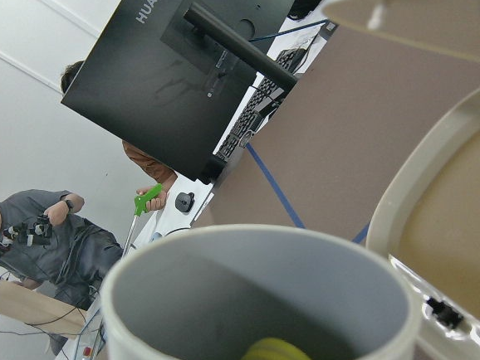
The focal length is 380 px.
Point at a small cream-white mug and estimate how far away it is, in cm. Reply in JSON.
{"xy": [222, 304], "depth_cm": 15.0}
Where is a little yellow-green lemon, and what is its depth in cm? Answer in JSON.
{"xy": [279, 357], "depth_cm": 13.0}
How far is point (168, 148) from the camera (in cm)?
81.3
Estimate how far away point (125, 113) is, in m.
0.77
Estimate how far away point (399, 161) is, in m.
0.40
